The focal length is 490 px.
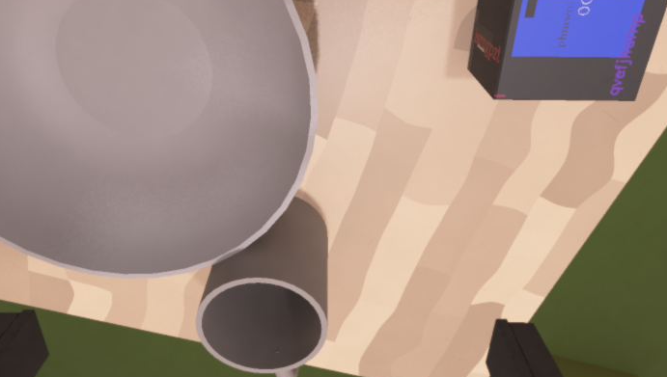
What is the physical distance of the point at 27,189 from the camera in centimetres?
25.7

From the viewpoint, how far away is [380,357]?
36.9 centimetres

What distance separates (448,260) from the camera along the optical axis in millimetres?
324

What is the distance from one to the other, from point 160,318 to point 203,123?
0.522 feet

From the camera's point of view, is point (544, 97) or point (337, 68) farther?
point (337, 68)

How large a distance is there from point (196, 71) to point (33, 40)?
0.081m

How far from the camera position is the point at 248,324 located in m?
0.283

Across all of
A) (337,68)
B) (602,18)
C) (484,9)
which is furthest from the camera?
(337,68)

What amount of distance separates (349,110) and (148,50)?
10.9 cm

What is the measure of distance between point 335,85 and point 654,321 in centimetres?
169.0

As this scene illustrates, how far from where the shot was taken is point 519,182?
29.5cm

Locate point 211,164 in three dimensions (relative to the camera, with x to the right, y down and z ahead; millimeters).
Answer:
(-68, -13, 272)

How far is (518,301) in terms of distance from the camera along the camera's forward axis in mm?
342

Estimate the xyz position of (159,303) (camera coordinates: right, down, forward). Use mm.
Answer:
(-121, 80, 340)

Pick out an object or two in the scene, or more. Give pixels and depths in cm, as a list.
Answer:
- bowl (114, 106): 26.4 cm
- mug (269, 310): 29.7 cm

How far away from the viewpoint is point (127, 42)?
24.7 cm

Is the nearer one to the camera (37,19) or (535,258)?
(37,19)

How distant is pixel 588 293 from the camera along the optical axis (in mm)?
1480
